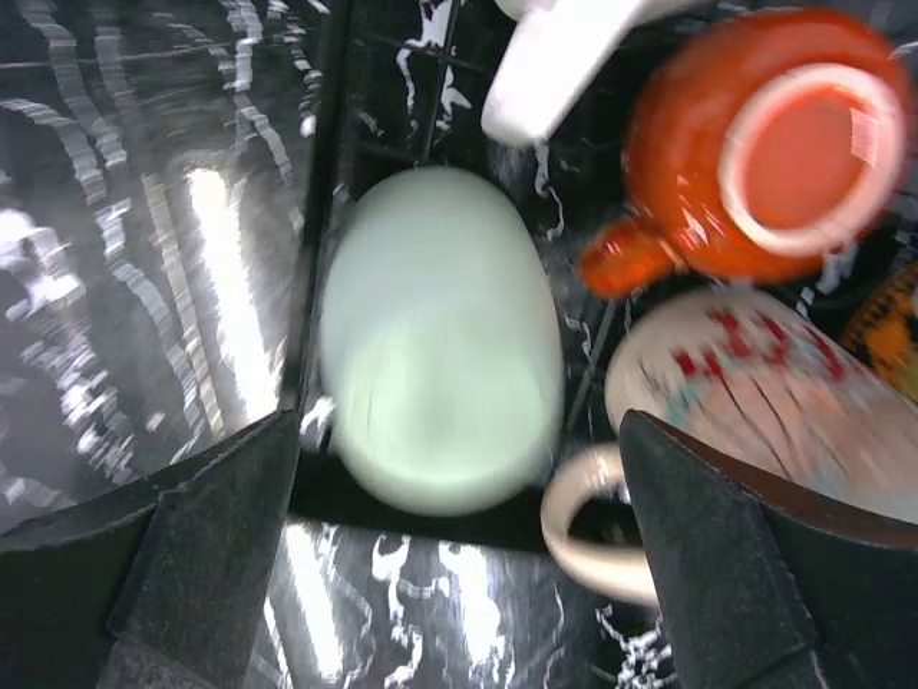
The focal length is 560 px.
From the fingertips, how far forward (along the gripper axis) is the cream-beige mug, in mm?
39 millimeters
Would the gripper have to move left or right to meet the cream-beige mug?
Right
